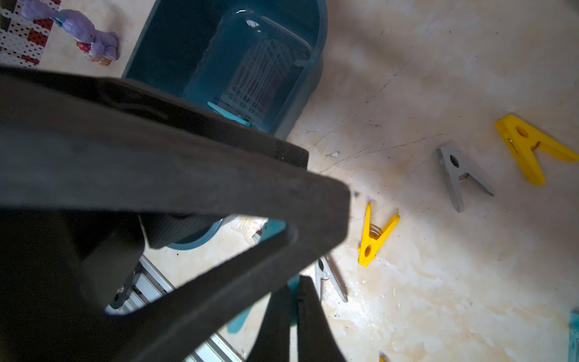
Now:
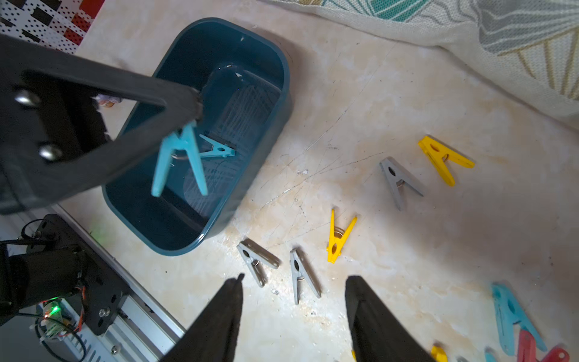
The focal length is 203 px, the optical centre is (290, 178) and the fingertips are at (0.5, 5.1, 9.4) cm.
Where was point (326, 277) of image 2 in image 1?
[355, 279]
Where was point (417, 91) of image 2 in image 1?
[503, 48]
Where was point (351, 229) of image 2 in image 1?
[391, 229]
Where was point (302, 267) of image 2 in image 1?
[328, 267]
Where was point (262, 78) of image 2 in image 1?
[284, 27]
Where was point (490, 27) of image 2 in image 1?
out of view
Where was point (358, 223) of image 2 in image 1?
[400, 223]
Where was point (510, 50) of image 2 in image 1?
out of view
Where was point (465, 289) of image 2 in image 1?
[533, 313]
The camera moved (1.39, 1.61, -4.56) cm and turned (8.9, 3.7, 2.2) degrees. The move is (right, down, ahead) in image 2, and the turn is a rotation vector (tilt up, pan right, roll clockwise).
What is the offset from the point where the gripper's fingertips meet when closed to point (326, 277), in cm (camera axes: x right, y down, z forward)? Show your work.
Match in image 1: (355, 279)
Lens distortion: small
Without the rotation = (355, 279) rotated by (-8.9, -3.7, -2.2) degrees = (351, 317)
Disparity in y = 317 − 277 = 40 px
Pixels from centre = 317 − 178 = 139 px
Depth = (focal length × move down − pixels from centre × move ahead) ÷ disparity = (203 × 1.61 − 139 × (-4.56)) ÷ 40 = (326.83 − (-633.84)) ÷ 40 = 960.67 ÷ 40 = 24.0 cm
Right of the camera ≈ 4.3 cm
Down from the camera ≈ 10.8 cm
From the fingertips = (right, down, depth) − fingertips = (4.3, 10.8, 24.0) − (0.5, 5.1, 9.4) = (3.8, 5.7, 14.6) cm
Between the fingers? no
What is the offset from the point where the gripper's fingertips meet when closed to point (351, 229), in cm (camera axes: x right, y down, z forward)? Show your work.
Match in image 1: (391, 229)
Lens distortion: small
Without the rotation = (391, 229) rotated by (-8.9, -3.7, -2.2) degrees = (382, 258)
Disparity in x = 382 − 351 = 31 px
Pixels from centre = 382 − 290 = 92 px
Depth = (focal length × move right − pixels from centre × move ahead) ÷ disparity = (203 × 1.39 − 92 × (-4.56)) ÷ 31 = (282.17 − (-419.52)) ÷ 31 = 701.69 ÷ 31 = 22.6 cm
Right of the camera ≈ 6.8 cm
Down from the camera ≈ 5.3 cm
From the fingertips = (right, down, depth) − fingertips = (6.8, 5.3, 22.6) − (0.5, 5.1, 9.4) = (6.3, 0.2, 13.2) cm
Between the fingers? no
